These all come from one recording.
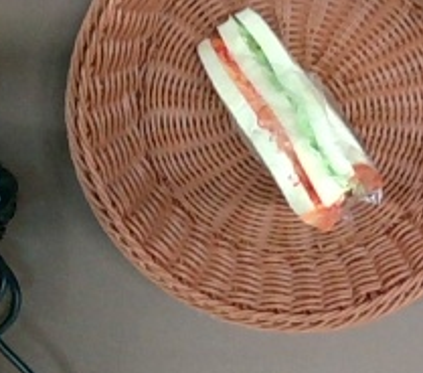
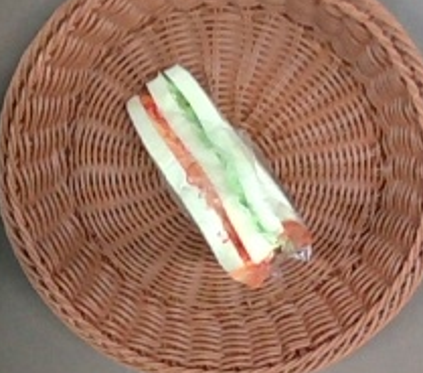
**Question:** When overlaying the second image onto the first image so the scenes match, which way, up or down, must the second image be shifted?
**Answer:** up

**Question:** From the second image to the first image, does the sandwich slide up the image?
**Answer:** yes

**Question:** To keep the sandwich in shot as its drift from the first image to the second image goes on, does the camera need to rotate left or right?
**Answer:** left

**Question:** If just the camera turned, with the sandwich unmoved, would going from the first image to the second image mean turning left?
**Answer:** no

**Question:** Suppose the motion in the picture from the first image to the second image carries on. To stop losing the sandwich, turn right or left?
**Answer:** left

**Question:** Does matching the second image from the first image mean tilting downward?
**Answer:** no

